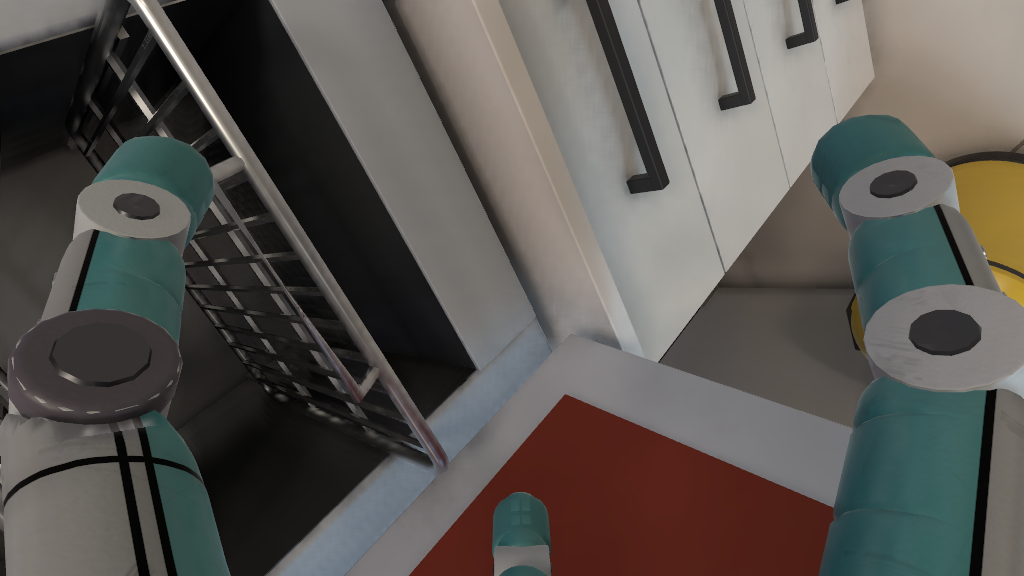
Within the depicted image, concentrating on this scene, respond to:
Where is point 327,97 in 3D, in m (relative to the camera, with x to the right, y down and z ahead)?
(-0.094, -0.097, 0.285)

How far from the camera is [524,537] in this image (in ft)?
0.466

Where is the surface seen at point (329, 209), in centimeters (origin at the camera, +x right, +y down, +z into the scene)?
(-11.7, -5.0, 35.8)

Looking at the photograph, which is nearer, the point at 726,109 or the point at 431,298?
the point at 431,298

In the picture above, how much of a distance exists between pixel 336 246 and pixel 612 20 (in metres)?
0.232

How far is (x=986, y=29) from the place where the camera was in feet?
2.372

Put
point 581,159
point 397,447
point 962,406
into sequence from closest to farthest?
point 962,406 → point 397,447 → point 581,159

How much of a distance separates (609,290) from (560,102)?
12.4 cm

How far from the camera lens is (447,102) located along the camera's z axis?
1.109ft

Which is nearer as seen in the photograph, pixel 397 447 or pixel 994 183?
pixel 397 447

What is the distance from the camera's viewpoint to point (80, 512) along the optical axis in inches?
1.92

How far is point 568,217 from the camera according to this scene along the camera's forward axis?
33.1cm

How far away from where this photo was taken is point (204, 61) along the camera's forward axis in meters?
0.351

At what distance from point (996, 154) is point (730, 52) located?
59.1cm

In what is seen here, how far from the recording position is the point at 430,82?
337 millimetres

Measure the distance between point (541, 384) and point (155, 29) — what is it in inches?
9.78

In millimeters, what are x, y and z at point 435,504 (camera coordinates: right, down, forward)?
(-39, 110, 284)

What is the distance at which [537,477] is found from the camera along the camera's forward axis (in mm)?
281

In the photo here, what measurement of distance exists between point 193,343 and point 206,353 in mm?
14

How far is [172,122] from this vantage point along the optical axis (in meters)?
0.452

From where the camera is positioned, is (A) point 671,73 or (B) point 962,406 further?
(A) point 671,73

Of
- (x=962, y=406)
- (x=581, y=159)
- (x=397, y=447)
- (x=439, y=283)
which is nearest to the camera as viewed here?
(x=962, y=406)

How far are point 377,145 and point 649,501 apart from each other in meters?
0.227
